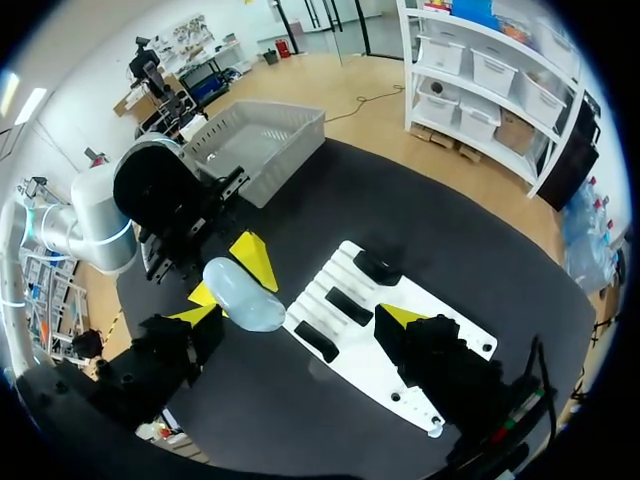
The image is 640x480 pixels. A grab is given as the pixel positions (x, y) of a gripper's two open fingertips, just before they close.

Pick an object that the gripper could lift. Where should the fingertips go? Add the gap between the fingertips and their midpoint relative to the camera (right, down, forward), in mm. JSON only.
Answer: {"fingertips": [[365, 287], [385, 258]], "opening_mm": 48, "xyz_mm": [93, 53, 274]}

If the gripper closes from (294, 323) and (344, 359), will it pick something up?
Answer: Yes

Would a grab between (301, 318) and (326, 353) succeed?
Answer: No

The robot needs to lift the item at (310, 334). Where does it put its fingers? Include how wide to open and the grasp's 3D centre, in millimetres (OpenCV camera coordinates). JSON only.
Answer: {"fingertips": [[308, 352], [329, 328]], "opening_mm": 42, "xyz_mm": [16, 140, 250]}

